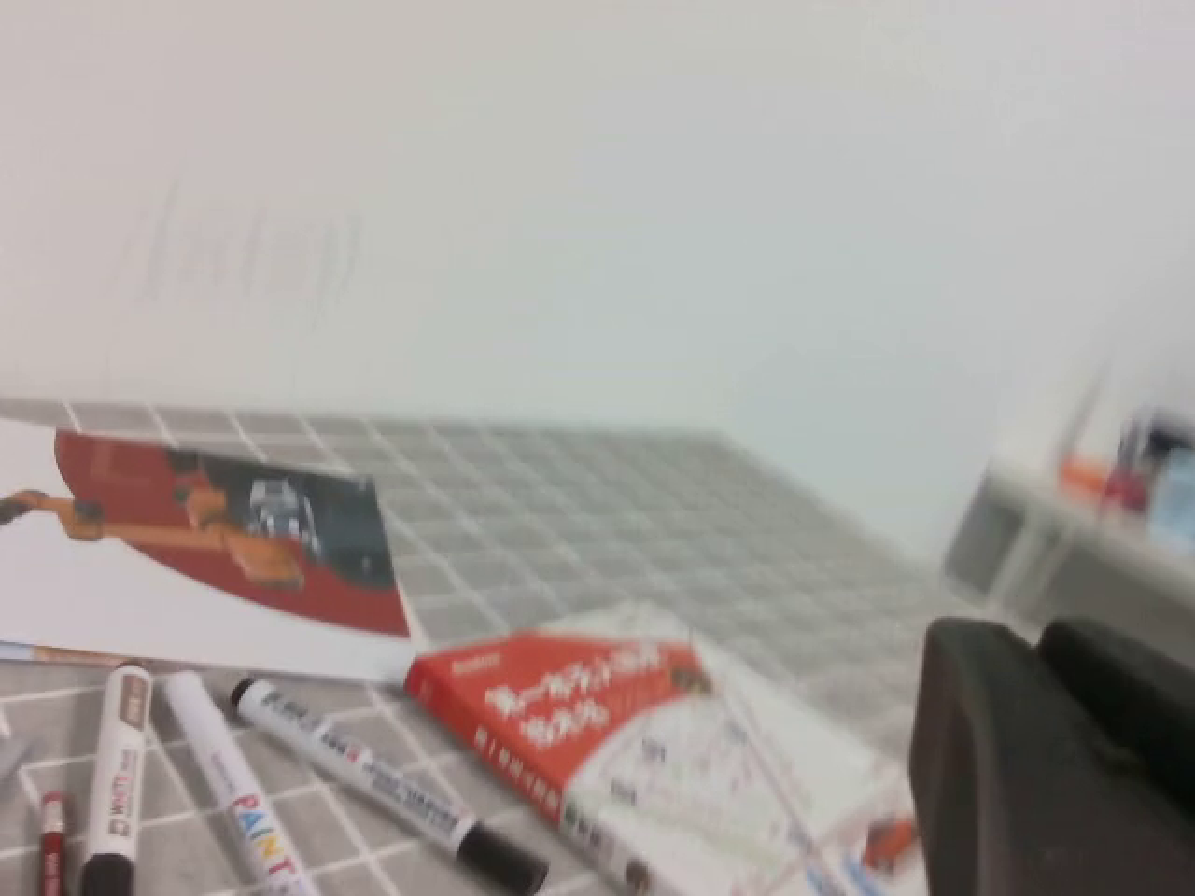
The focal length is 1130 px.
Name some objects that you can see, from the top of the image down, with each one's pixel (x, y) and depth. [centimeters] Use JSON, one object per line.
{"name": "red and white book", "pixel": [112, 549], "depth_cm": 54.0}
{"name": "red and white book", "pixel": [676, 766], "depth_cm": 48.7}
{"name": "white paint marker", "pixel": [116, 792], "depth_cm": 37.9}
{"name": "white paint marker", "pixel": [454, 829], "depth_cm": 41.6}
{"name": "red pen", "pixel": [53, 846], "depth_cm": 36.1}
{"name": "white paint marker", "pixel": [271, 855], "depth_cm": 37.5}

